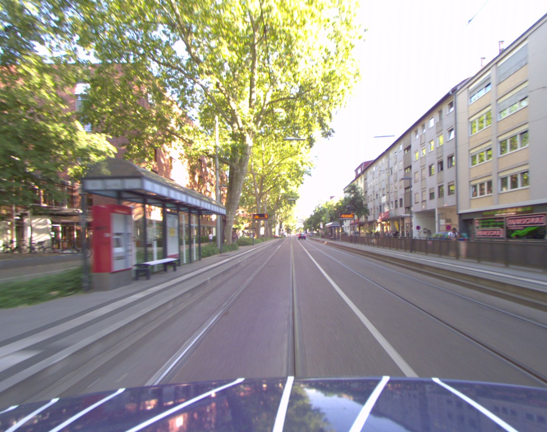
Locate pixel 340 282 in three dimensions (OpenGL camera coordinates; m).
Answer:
(2.25, -2.21, -9.04)

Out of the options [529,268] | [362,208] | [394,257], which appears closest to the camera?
[529,268]

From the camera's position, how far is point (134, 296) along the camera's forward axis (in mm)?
6525

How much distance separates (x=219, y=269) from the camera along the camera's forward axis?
10.7 meters

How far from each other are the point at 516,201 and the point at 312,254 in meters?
15.2

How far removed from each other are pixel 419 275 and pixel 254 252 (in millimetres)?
12366

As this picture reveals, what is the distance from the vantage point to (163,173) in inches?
1474

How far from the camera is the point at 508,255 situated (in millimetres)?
8805

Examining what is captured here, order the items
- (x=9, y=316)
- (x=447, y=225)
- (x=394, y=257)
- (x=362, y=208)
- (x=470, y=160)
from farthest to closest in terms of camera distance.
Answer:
(x=362, y=208) > (x=447, y=225) > (x=470, y=160) > (x=394, y=257) > (x=9, y=316)

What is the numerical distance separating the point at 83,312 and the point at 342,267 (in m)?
10.2

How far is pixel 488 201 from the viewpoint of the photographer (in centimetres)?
2215

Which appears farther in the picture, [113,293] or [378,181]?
[378,181]

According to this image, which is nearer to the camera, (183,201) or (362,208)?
(183,201)

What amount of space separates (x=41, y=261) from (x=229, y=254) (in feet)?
31.1

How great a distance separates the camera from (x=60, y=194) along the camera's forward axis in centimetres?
1573

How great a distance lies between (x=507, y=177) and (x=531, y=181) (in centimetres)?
347

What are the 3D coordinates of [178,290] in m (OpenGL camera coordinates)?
(-2.30, -1.84, -6.98)

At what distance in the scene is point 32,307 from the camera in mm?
5952

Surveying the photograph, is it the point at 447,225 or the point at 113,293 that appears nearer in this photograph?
the point at 113,293

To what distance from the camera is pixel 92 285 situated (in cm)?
744

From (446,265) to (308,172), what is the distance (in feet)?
130

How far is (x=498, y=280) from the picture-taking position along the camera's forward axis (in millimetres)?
7044

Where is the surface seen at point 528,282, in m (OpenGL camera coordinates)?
(6.59, -1.70, -6.71)
